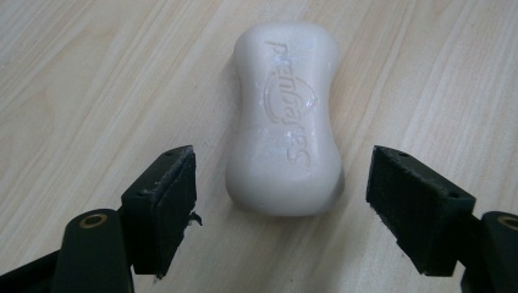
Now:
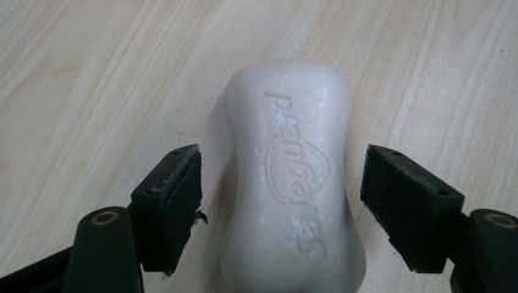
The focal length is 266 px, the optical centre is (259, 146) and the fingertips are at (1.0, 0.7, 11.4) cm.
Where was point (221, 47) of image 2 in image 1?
[233, 19]
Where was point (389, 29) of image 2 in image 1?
[375, 7]
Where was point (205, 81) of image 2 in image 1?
[218, 45]
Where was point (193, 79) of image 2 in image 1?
[208, 44]
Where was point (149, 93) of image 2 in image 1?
[171, 54]
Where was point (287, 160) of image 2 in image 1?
[281, 91]
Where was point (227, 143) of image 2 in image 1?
[234, 94]
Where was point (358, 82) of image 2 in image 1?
[347, 49]
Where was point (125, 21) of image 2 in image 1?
out of view
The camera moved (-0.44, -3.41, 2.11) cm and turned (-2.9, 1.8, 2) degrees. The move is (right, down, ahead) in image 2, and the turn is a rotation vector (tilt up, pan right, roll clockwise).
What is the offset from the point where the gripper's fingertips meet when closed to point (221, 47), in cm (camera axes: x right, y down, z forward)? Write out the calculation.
Match in image 1: (233, 19)
Lens distortion: small
With the camera's turn undone = (233, 19) rotated by (2.9, -1.8, -2) degrees = (219, 3)
Disparity in y = 3 - 47 = -44 px
Pixels from centre = 3 - 146 = -143 px
Depth = (focal length × move down - pixels from centre × move ahead) / disparity = (266 × (-3.41) - (-143) × 2.11) / (-44) = (-907.06 - (-301.73)) / (-44) = -605.33 / (-44) = 13.8 cm
Right of the camera = (x - centre x) × depth / focal length = (221 - 259) × 13.8 / 266 = -2.0 cm
Down from the camera = (y - centre y) × depth / focal length = (47 - 146) × 13.8 / 266 = -5.1 cm
Offset = (right, down, depth) - fingertips = (-2.0, -5.1, 13.8) - (1.0, 0.7, 11.4) = (-3.0, -5.8, 2.4) cm
Between the fingers? no
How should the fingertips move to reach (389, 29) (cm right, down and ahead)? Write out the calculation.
Match in image 1: (375, 7)
Lens distortion: small
With the camera's turn undone = (375, 7) rotated by (2.9, -1.8, -2) degrees = (363, -13)
Disparity in y = -13 - 29 = -42 px
Pixels from centre = -13 - 146 = -159 px
Depth = (focal length × move down - pixels from centre × move ahead) / disparity = (266 × (-3.41) - (-159) × 2.11) / (-42) = (-907.06 - (-335.49)) / (-42) = -571.57 / (-42) = 13.6 cm
Right of the camera = (x - centre x) × depth / focal length = (389 - 259) × 13.6 / 266 = 6.6 cm
Down from the camera = (y - centre y) × depth / focal length = (29 - 146) × 13.6 / 266 = -6.0 cm
Offset = (right, down, depth) - fingertips = (6.6, -6.0, 13.6) - (1.0, 0.7, 11.4) = (5.6, -6.7, 2.2) cm
Between the fingers? no
